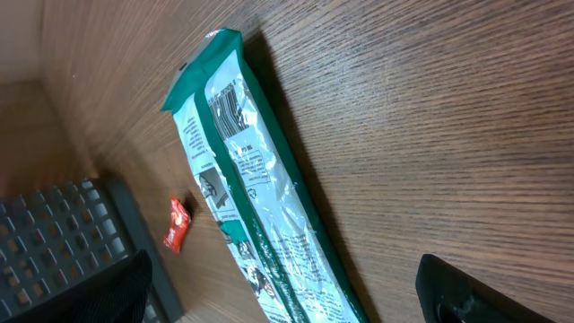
Q1. What's the camera's distance to the spot at pixel x=420, y=239 in cm? Number only.
A1. 15

Q2. For this image, determine the depth of the spot at pixel x=507, y=193. Report lengths in cm. Number only.
A2. 12

Q3. Report the point-to-point distance between the spot at pixel x=166, y=67 and the spot at pixel x=114, y=40. Report lengths in cm. Number only.
A3. 11

Q4. Estimate the distance from the camera to the spot at pixel x=113, y=139. Report lengths in cm. Number only.
A4. 47

Q5. In this photo, does the spot at pixel x=166, y=67 lie less than 10 cm from the point the shot was taken from?
A5. no

Q6. From this vantage point, how far off is the spot at pixel x=114, y=40 in cm? Number only.
A6. 32

Q7. Of the spot at pixel x=268, y=225 and the spot at pixel x=484, y=194, which lies nearer to the camera?
A7. spot at pixel x=484, y=194

